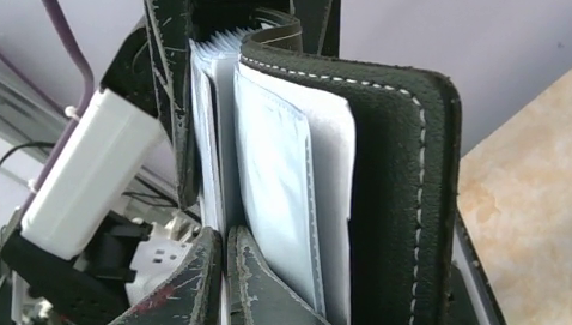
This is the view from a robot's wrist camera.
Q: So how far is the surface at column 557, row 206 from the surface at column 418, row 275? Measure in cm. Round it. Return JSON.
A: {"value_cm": 50}
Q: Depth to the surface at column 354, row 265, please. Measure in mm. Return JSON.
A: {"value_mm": 95}
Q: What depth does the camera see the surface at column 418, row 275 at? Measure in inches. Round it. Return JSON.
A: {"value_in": 3}
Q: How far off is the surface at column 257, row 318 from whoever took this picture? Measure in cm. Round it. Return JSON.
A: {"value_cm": 8}
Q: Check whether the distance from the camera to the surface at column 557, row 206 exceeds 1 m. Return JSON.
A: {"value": false}
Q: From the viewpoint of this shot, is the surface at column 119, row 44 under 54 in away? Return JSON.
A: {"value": true}
